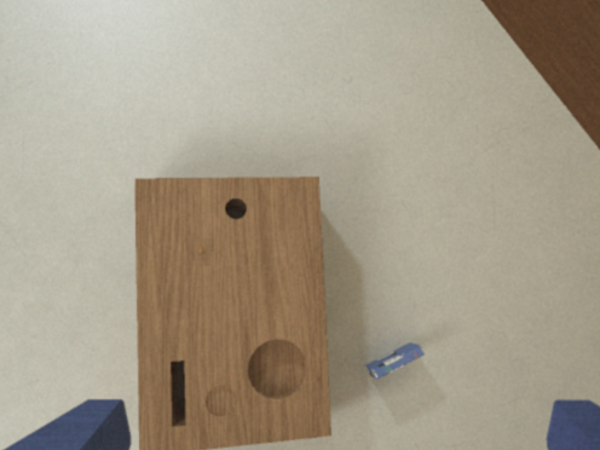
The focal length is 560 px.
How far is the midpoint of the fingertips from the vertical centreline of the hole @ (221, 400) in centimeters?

About 6cm.

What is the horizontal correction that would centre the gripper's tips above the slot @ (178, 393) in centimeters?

About 8cm.

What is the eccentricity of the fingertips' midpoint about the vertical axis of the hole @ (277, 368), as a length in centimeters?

About 5cm.

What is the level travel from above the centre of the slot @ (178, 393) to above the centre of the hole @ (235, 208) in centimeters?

About 15cm.

